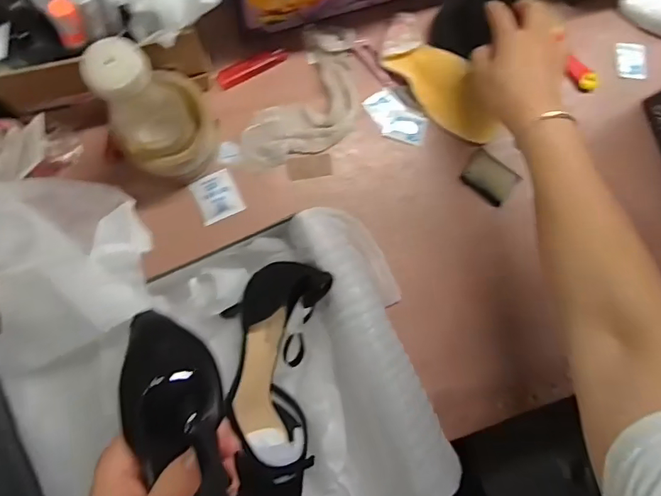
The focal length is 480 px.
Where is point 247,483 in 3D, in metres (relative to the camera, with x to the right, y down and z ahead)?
(-0.069, 0.197, 0.412)

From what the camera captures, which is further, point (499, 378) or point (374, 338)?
point (499, 378)

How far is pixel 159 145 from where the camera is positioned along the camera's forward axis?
45.9cm

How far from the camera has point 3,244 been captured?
15.54 inches

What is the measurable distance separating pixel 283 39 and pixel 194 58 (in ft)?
0.36

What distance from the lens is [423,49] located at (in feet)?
1.74

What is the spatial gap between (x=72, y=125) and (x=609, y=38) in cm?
62.8

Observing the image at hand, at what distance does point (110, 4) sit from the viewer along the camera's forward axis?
39.5cm

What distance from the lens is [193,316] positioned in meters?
0.44

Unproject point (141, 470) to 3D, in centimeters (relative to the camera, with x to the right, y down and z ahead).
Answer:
(-11.1, 13.0, 29.0)

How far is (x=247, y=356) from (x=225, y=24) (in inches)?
13.87

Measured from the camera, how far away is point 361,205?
1.771ft

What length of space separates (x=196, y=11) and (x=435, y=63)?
10.26 inches

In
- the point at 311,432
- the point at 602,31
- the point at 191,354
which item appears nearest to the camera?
the point at 191,354

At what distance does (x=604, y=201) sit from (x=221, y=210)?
0.36 m

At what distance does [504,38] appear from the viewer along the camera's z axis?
18.07 inches

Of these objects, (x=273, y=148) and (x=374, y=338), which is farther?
(x=273, y=148)

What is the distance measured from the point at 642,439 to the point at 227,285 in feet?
1.04

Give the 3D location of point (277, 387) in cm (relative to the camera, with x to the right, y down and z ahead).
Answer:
(-5.1, 13.5, 47.4)

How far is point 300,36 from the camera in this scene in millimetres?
527

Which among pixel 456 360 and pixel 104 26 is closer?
pixel 104 26

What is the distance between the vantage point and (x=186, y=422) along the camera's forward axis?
27.1 cm

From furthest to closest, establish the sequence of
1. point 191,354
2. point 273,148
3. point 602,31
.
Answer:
point 602,31 → point 273,148 → point 191,354
